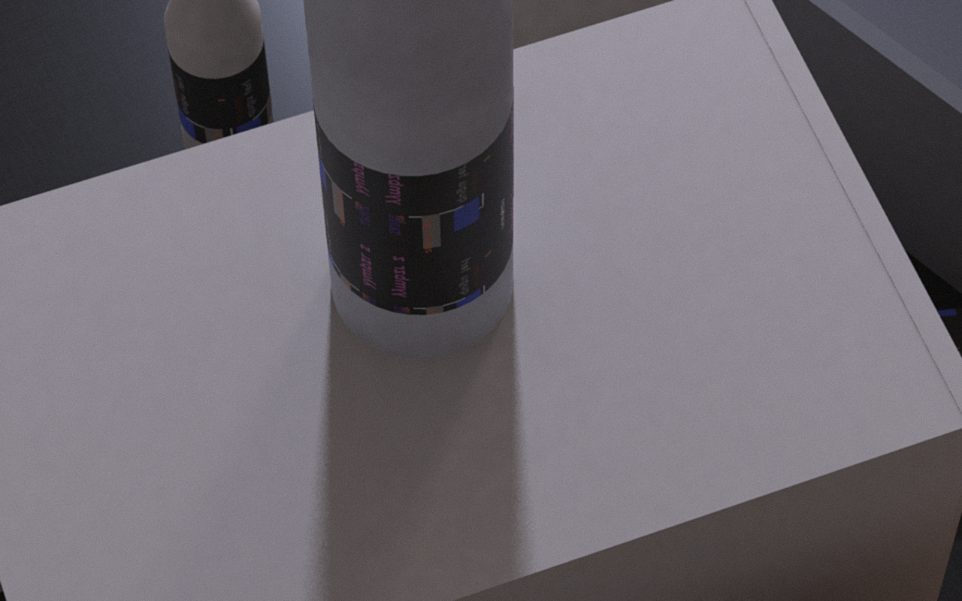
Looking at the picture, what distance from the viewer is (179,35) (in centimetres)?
182.3

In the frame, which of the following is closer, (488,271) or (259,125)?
(488,271)

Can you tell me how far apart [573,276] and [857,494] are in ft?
0.563

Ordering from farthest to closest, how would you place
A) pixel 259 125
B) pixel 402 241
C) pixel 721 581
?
pixel 259 125
pixel 721 581
pixel 402 241

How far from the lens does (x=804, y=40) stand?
1837 mm

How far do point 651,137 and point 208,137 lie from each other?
0.495 metres

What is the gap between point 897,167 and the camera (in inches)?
72.89

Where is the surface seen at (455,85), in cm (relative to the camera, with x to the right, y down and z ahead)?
(-1.0, -8.9, 123.2)

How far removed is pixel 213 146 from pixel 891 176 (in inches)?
21.58

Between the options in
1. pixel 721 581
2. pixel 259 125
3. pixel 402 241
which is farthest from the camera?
pixel 259 125

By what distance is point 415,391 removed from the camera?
55.27 inches

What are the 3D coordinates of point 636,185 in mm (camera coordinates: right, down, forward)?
(76, -57, 1464)

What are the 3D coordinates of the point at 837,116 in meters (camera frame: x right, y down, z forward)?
(0.224, -0.115, 1.866)

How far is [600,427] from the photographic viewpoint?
1.393m

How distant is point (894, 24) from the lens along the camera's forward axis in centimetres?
200.0

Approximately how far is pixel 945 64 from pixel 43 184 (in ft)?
1.972

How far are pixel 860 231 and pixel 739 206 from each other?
6.0 cm

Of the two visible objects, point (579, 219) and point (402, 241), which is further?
point (579, 219)

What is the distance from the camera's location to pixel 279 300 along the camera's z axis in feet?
4.695

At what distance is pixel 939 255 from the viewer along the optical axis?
1.882 m

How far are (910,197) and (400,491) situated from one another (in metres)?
0.595

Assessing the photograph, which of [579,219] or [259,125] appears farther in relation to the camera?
[259,125]

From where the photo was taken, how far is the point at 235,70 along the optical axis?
1.842 m
